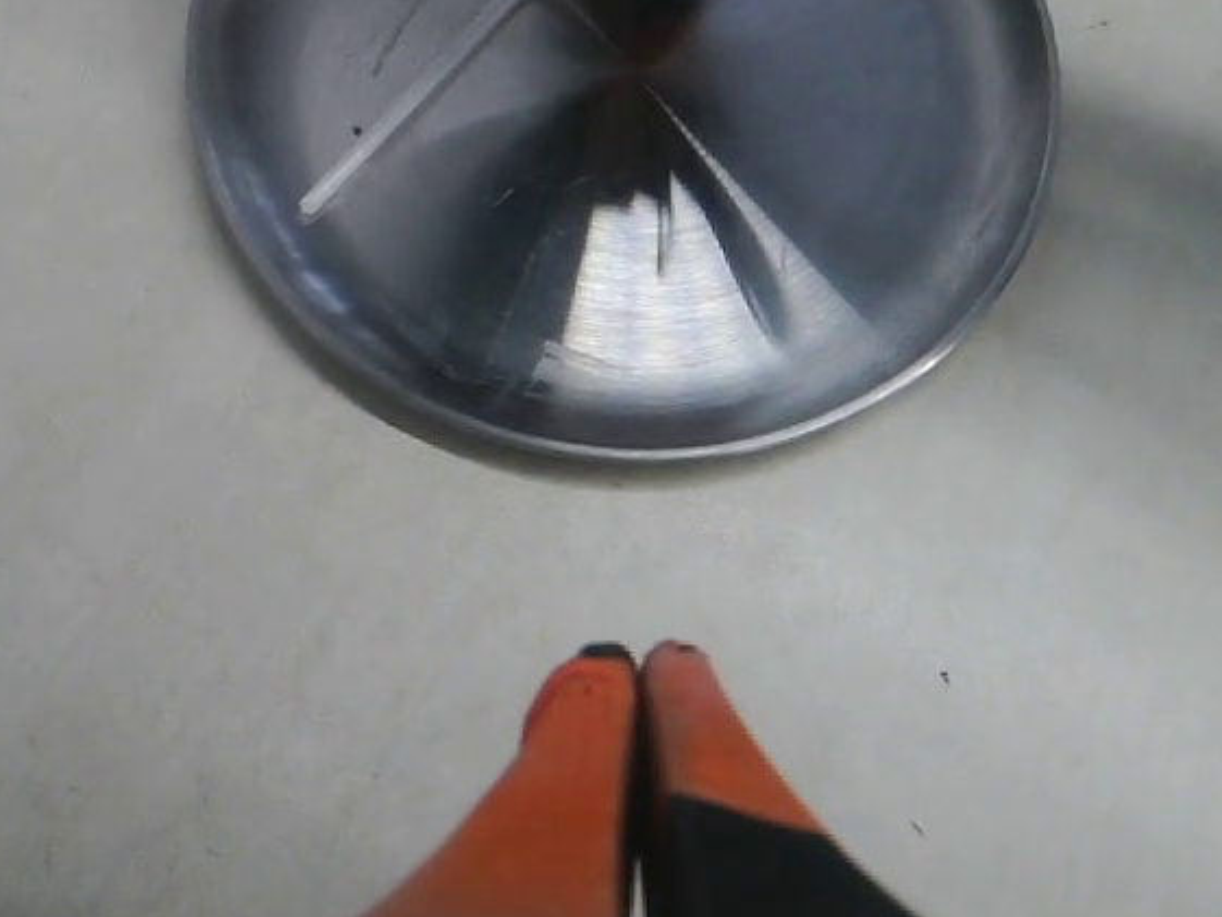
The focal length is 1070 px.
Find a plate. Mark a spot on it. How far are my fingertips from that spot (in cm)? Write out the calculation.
Where the fingertips would meet: pixel (647, 720), depth ≈ 12.0 cm
Plate: pixel (898, 157), depth ≈ 33.2 cm
Ahead = object depth - fingertip depth = 33.2 - 12.0 = 21.2 cm
Right of the fingertips ≈ 8.0 cm
Down from the fingertips ≈ -11.7 cm
Total distance = √(ahead² + right² + down²) = √(21.2² + 8.0² + (-11.7)²) = 25.5 cm
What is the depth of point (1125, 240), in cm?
33.4
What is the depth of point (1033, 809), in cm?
27.7
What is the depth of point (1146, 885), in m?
0.274
